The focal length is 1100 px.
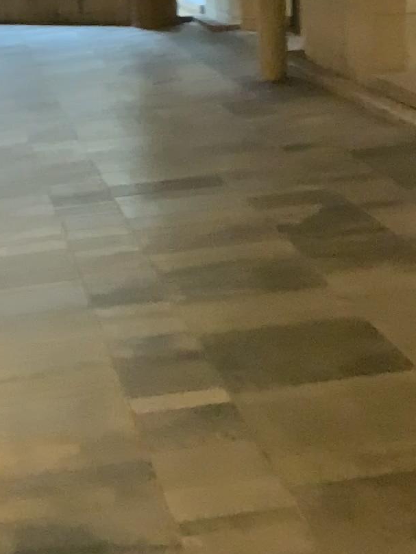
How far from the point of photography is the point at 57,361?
3634mm

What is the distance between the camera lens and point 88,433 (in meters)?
3.16

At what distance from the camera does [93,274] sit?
438 centimetres

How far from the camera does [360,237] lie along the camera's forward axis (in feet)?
15.3

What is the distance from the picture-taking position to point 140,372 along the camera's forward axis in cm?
353

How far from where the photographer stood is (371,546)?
2599mm

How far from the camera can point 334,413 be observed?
3.23 m

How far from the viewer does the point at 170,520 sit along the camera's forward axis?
2.72 m

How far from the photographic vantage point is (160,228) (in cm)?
487
